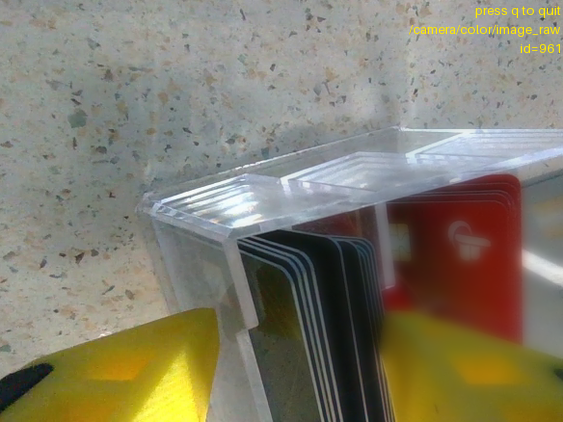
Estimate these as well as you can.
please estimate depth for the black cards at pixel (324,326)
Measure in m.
0.076 m

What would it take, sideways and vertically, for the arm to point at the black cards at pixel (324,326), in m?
Right by 0.005 m / up by 0.013 m

